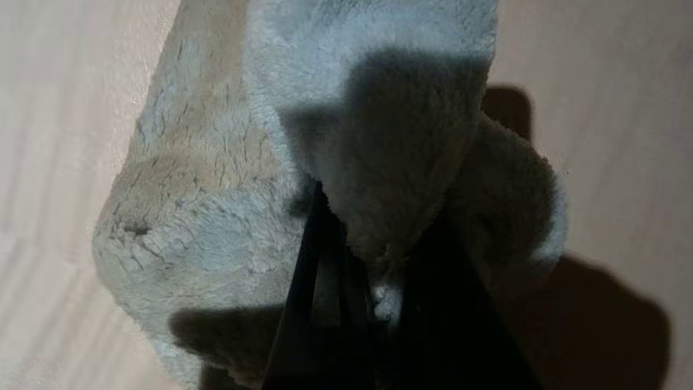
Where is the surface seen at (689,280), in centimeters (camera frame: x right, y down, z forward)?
(13.6, 3.4, 18.2)

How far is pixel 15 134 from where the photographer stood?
0.169m

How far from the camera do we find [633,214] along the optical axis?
18.7cm

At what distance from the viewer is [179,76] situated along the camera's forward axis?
0.482 ft

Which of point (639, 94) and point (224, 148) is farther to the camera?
point (639, 94)

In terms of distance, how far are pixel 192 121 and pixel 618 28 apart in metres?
0.171

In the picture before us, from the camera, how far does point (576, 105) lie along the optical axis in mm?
187

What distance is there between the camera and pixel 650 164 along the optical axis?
18.9cm

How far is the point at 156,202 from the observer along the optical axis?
126mm

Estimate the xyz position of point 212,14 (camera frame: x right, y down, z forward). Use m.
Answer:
(-0.042, -0.056, 0.144)

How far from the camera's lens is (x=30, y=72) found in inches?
6.71

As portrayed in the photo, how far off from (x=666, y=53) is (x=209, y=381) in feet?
0.689

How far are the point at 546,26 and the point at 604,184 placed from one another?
68 millimetres

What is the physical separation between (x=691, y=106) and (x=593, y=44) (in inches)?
1.92

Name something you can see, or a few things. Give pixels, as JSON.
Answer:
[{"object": "cloth", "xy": [375, 159]}]

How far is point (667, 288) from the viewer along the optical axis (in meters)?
0.180
